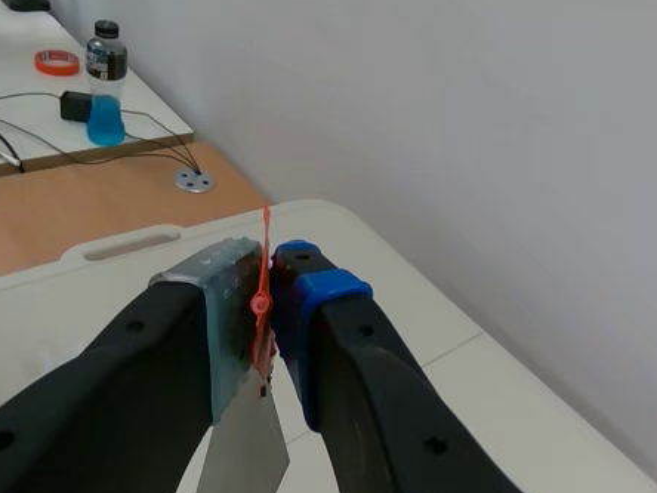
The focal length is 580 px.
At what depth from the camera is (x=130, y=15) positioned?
125.6 centimetres

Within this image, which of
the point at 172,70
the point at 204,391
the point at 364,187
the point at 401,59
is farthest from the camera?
the point at 172,70

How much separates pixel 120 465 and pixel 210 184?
103.2cm

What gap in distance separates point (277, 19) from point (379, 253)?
45.9 cm

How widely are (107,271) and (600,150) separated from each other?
1.714 ft

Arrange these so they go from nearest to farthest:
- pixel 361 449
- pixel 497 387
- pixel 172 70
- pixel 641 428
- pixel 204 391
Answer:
pixel 361 449
pixel 204 391
pixel 497 387
pixel 641 428
pixel 172 70

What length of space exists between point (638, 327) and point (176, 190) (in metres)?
0.762

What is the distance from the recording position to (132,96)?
1.223 metres

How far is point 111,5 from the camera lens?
1311mm

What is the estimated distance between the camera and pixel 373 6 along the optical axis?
77.7cm

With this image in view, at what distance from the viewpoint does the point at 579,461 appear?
1.758 feet

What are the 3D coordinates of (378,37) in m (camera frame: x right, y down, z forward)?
(0.067, -0.283, 0.786)

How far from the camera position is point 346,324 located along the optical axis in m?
0.092

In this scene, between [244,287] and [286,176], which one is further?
[286,176]

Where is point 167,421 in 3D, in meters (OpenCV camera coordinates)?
(-0.025, 0.027, 0.090)

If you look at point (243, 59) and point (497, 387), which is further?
point (243, 59)

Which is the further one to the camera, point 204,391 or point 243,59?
point 243,59

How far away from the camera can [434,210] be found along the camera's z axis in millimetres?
803

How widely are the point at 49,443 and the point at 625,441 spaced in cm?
76.8

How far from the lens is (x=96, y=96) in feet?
3.456

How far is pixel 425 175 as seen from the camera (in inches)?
31.34

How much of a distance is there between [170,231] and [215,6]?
572 mm

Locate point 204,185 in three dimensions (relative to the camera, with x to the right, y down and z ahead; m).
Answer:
(-0.229, -0.113, 1.074)
